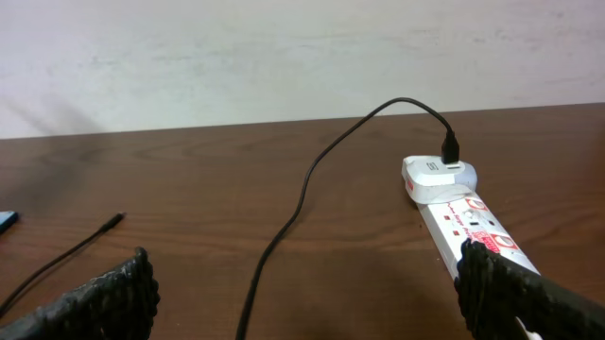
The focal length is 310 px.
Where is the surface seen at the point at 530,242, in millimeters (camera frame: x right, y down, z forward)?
(232, 74, 305)

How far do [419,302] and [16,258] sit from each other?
0.433 meters

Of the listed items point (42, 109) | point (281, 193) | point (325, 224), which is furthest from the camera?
point (42, 109)

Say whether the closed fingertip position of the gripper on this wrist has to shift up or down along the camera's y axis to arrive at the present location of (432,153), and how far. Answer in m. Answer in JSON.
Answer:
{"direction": "up", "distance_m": 0.058}

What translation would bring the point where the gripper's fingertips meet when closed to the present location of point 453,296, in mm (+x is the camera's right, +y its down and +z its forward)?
(132, 75, 168)

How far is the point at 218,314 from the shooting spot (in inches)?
10.44

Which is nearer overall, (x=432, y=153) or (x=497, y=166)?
(x=497, y=166)

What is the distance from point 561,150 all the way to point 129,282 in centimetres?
56.1

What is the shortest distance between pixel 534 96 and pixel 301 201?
0.497m

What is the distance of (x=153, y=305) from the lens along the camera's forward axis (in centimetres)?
9.3

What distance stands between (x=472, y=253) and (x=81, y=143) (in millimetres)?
720

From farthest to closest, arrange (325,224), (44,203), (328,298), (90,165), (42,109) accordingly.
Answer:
1. (42,109)
2. (90,165)
3. (44,203)
4. (325,224)
5. (328,298)

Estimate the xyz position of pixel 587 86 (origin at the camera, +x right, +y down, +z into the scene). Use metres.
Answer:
(0.519, -0.148, 0.548)

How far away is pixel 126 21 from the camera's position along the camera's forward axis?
1.731 ft

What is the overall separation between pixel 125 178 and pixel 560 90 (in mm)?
768

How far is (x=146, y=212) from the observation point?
1.307ft

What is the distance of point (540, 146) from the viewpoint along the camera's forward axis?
45.4cm

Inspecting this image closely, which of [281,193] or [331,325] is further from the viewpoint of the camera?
[281,193]

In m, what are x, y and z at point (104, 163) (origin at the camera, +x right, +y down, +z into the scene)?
(-0.338, -0.008, 0.527)

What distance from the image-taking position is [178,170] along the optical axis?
0.486m

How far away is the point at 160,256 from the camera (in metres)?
0.330

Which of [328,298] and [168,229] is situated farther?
[168,229]

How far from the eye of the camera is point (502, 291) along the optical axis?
0.248 ft

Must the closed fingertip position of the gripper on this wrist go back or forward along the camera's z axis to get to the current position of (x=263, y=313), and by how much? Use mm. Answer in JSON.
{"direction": "forward", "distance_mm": 169}

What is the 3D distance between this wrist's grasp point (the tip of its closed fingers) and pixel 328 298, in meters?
0.195

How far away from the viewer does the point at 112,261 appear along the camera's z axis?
0.329 metres

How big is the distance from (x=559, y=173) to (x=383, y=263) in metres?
0.288
